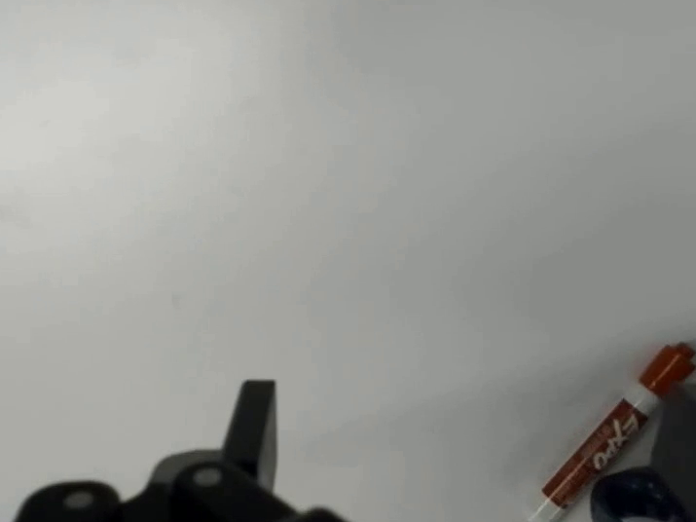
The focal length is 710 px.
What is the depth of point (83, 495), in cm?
10.7
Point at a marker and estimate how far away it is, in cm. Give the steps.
Location: (593, 453)
Opposite edges: (533, 519), (689, 346)
Apparent span = √((689 − 533)² + (519 − 346)²) = 233 px
Real span ≈ 12.1 cm
Distance from the camera = focal length × real span / apparent span = 710 × 12.1 / 233 = 36.9 cm
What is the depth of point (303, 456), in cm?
40.5
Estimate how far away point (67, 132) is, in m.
0.39
